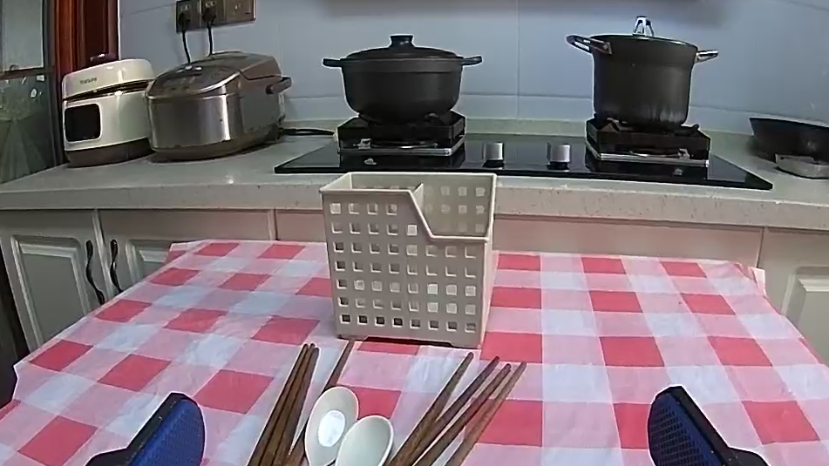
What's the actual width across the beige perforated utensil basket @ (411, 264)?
0.148 metres.
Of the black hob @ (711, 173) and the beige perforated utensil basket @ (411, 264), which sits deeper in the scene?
The black hob.
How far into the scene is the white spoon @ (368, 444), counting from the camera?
0.342 metres.
